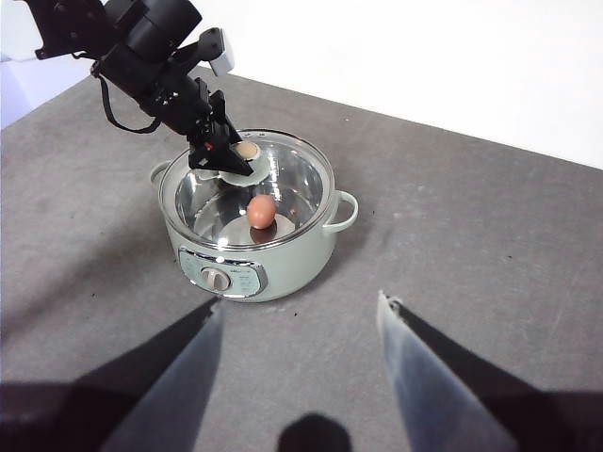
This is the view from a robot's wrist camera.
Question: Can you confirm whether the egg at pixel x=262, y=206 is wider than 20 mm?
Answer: yes

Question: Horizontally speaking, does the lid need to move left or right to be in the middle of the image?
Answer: right

